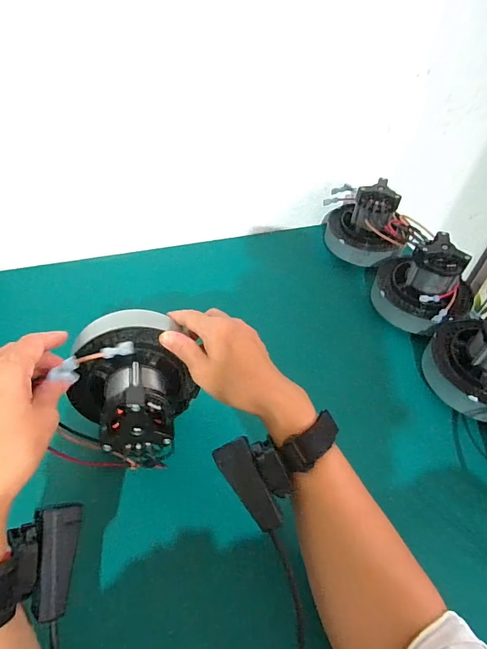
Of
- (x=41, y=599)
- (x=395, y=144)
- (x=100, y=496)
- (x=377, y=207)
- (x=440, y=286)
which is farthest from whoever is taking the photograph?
(x=395, y=144)

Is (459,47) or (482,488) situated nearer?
(482,488)

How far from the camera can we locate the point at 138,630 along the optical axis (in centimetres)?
33.0

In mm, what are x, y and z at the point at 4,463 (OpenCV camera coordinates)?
(-148, 86, 238)

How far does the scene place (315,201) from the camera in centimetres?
66.6

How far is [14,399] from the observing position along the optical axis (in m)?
0.26

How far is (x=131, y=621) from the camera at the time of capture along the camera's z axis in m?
0.33

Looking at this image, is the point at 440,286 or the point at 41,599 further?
the point at 440,286

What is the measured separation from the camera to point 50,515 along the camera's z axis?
273 mm

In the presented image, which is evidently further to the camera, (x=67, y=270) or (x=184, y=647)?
(x=67, y=270)

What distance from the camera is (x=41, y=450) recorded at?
10.45 inches

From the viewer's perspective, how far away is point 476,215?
32.61 inches

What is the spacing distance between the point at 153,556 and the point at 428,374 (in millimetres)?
365

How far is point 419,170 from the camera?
690 mm

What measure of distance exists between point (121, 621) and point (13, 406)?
218mm

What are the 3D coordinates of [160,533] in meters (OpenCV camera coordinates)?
(-0.078, 0.197, 0.364)

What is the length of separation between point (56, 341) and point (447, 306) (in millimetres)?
461

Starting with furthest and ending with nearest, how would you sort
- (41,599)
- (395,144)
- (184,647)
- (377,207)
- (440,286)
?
(395,144)
(377,207)
(440,286)
(184,647)
(41,599)

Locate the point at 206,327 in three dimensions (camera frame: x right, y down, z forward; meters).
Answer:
(-0.033, 0.003, 0.348)

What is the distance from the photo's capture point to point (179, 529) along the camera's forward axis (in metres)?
0.37

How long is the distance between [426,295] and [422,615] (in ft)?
1.19

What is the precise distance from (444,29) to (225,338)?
21.22 inches

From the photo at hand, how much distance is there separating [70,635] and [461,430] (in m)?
0.43
